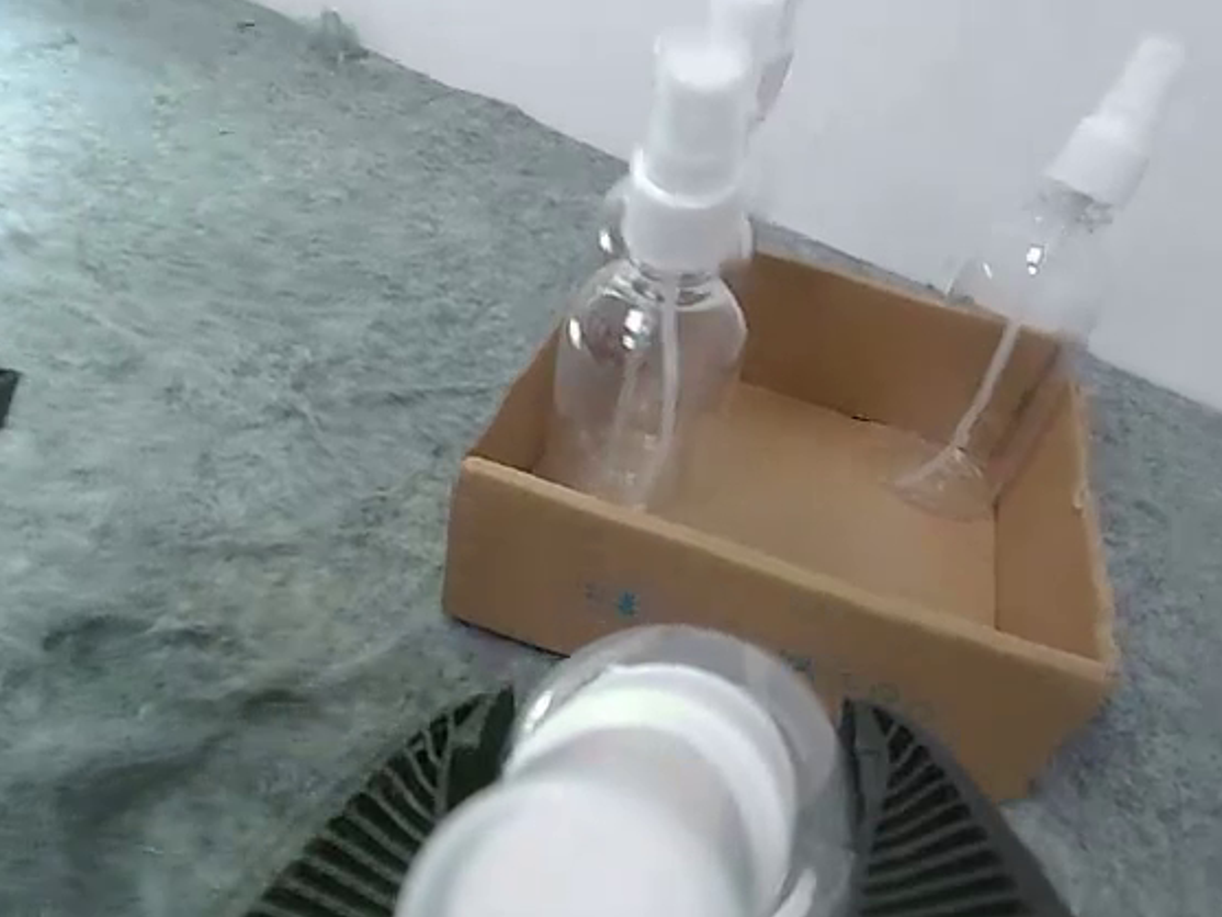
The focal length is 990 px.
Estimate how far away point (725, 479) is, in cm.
34.0
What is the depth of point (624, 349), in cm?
22.2
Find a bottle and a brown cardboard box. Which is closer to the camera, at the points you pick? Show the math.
Bottle: pixel (1038, 270), depth ≈ 30.4 cm
Brown cardboard box: pixel (994, 683), depth ≈ 23.0 cm
Depths: 23.0 < 30.4
Answer: brown cardboard box
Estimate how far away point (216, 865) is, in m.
0.211
